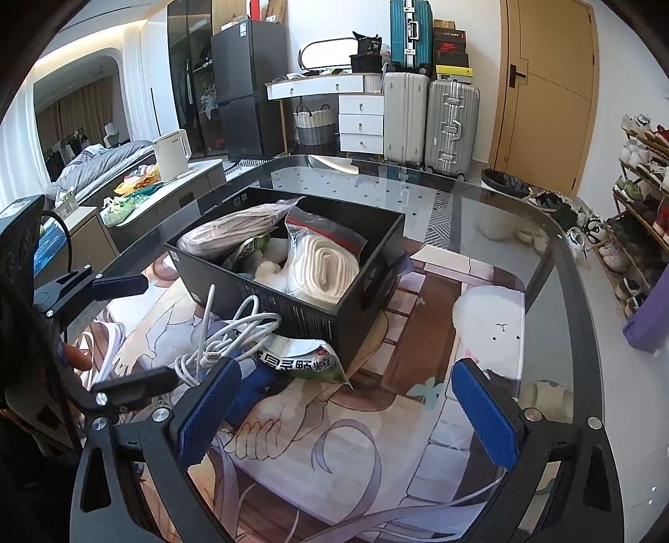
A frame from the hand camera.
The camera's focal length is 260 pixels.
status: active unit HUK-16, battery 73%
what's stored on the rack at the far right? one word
Shoes
So how far away from us is the printed mat at <418, 418> in this picture in cm? Leave out the unit.
15.1
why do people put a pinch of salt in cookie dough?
A little salt balances the sweetness and brings out the other flavors.
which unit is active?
HUK-16
What's the camera's distance to the spot at <484, 303> in cm? Leave out the unit.
22.3
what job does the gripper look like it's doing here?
It seems to be sorting cables and small packaged items into or out of a box.
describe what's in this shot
A two-jawed gripper is over a glass table with a printed mat, a box of bagged items and a loose white cable, in a room with suitcases, a fridge and a shoe rack.
